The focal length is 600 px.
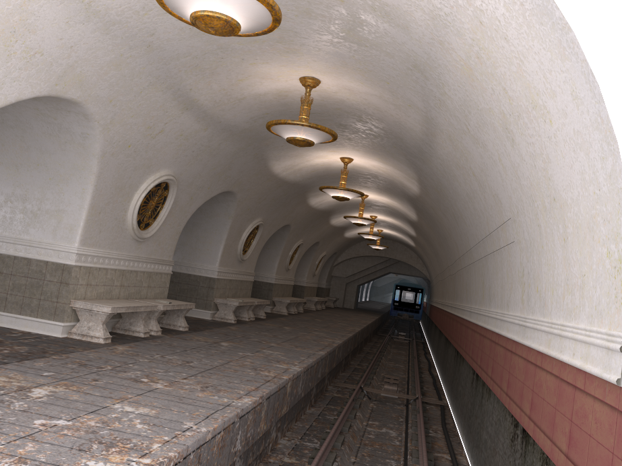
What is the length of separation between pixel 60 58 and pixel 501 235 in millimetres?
5118

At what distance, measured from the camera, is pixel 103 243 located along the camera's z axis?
8.77 meters

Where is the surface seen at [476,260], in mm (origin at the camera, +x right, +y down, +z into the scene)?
(2682, 441, 9640)

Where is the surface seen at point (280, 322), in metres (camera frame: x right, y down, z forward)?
(-0.82, 2.42, 16.13)

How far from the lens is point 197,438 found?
14.3 ft

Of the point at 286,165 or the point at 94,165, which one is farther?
the point at 286,165

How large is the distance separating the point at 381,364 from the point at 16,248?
13.1 metres

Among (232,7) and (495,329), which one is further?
(495,329)

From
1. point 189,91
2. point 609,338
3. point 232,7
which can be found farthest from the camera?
point 189,91

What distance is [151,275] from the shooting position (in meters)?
10.5

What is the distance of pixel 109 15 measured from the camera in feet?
19.4

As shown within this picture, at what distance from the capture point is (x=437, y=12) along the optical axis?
4706 millimetres

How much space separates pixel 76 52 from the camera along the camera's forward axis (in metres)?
6.15

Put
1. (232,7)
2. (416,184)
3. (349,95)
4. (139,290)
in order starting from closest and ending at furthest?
(232,7), (349,95), (139,290), (416,184)

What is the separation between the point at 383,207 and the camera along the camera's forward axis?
19478mm

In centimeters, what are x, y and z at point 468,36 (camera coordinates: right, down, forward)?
(121, -151, 457)

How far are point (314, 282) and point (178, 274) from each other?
1421 cm

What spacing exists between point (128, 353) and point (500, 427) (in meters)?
4.57

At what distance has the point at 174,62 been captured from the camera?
724 centimetres

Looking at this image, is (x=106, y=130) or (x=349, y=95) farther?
(x=349, y=95)

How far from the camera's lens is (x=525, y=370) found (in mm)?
5290

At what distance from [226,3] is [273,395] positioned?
167 inches

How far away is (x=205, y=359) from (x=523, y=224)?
4.52m
